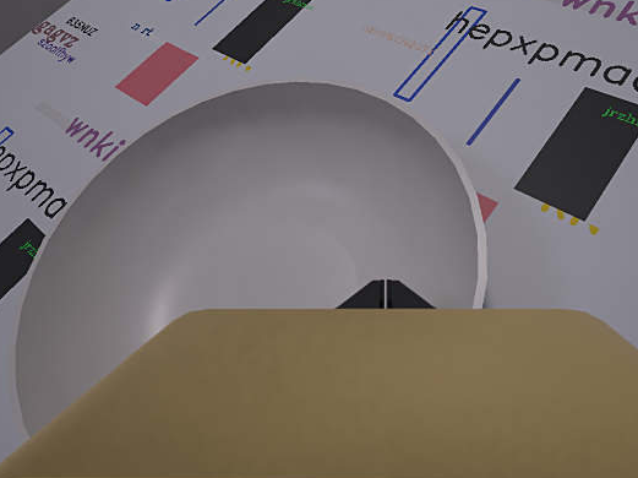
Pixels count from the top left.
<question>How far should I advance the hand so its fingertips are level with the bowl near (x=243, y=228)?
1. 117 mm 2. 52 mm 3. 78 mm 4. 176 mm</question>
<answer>3. 78 mm</answer>
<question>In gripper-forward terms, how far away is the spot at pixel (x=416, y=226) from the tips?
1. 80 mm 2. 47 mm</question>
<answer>2. 47 mm</answer>
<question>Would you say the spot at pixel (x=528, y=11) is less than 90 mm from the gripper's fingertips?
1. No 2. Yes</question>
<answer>1. No</answer>
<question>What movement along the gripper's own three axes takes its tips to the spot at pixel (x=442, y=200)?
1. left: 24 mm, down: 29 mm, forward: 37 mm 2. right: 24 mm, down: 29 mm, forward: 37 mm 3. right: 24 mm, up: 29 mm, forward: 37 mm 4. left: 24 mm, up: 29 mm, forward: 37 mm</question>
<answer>3. right: 24 mm, up: 29 mm, forward: 37 mm</answer>
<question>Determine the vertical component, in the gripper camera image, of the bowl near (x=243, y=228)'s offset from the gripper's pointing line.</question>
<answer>up: 9 mm</answer>
